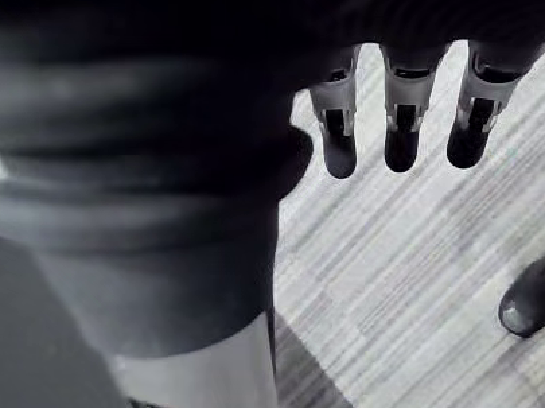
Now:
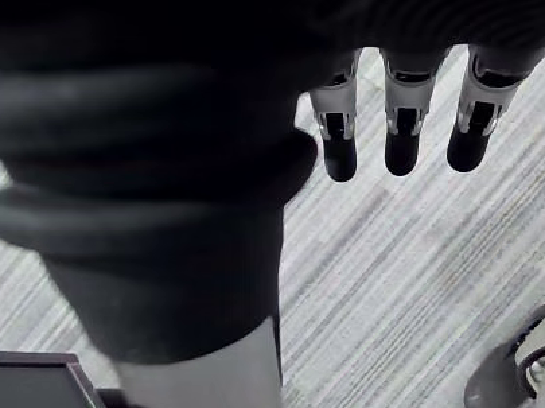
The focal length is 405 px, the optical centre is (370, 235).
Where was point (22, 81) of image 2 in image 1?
on the gripper
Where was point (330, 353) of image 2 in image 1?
[362, 265]
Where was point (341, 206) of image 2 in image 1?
[376, 118]
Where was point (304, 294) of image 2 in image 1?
[337, 207]
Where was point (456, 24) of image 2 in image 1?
on the gripper
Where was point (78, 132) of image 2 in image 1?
on the gripper
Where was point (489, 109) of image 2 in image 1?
on the gripper
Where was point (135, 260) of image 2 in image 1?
on the gripper
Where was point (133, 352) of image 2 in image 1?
on the gripper
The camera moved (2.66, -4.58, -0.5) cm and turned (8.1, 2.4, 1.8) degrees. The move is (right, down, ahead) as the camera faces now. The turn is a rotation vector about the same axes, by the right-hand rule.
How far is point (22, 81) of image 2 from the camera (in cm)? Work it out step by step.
Same point in image 1: it moves with the camera, so can't triangulate
Estimated depth ≈ 4.5 cm
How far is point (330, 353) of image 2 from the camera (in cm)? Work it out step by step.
Same point in image 1: (362, 265)
Lens distortion: small
Without the rotation = (362, 265) rotated by (-8.1, -2.4, -1.8) degrees = (347, 324)
Disparity in y = 324 - 353 = -29 px
Pixels from centre = 324 - 235 = 89 px
Depth = (focal length * move down - pixels from centre * move ahead) / disparity = (405 * (-4.58) - 89 * (-0.5)) / (-29) = (-1854.9 - (-44.5)) / (-29) = -1810.4 / (-29) = 62.4 cm
